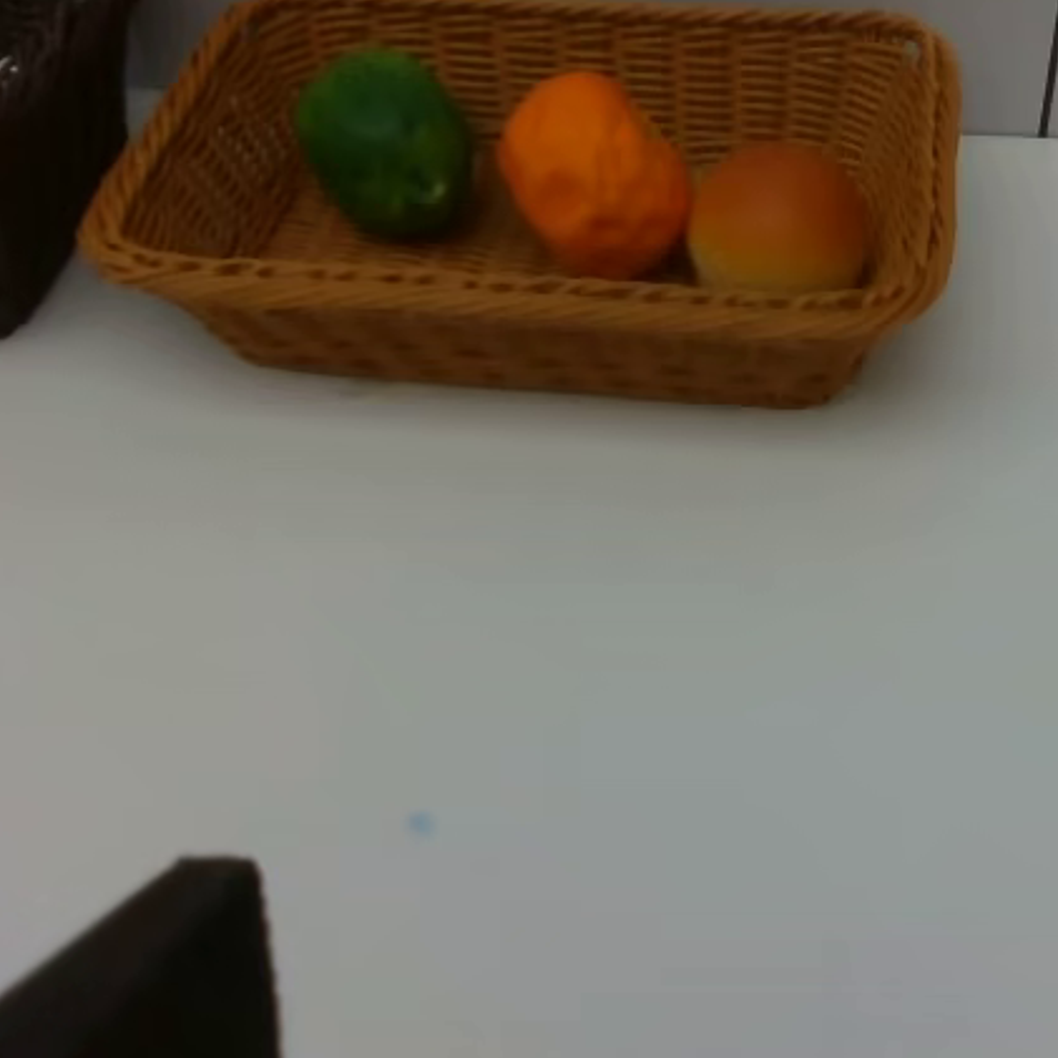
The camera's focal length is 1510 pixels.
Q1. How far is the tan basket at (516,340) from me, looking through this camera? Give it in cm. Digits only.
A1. 48.2

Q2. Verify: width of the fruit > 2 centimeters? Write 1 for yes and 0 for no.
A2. 1

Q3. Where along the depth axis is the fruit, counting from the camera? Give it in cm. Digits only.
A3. 53.3

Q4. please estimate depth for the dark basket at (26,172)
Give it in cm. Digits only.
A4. 51.6

